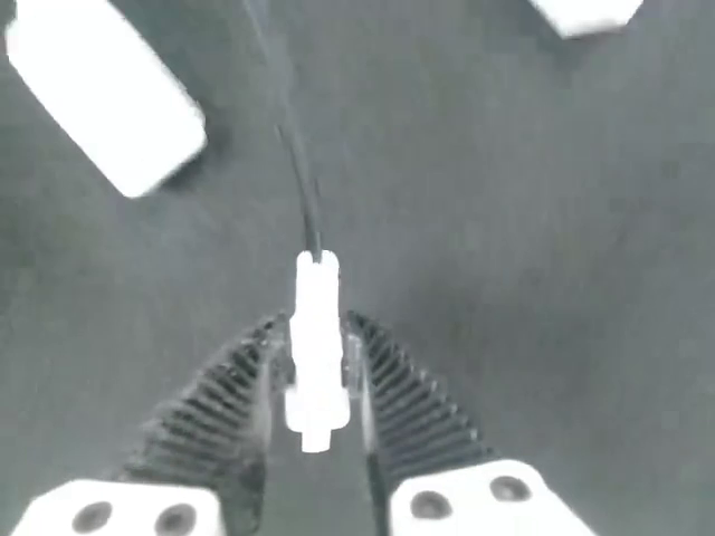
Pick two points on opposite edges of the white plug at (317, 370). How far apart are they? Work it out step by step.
Physical size ≈ 4.7 cm
Edge pixels: (317, 262), (317, 451)
Size in the image = 451 − 262 = 189 px
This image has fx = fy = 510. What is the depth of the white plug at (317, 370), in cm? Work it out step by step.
Distance from the camera = focal length × physical size ÷ size in the image = 510 × 4.7 ÷ 189 = 12.7 cm
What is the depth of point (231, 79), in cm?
15.8
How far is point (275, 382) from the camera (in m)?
0.108
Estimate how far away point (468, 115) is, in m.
0.166
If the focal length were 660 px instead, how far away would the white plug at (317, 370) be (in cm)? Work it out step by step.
Distance from the camera = focal length × physical size ÷ size in the image = 660 × 4.7 ÷ 189 = 16.4 cm
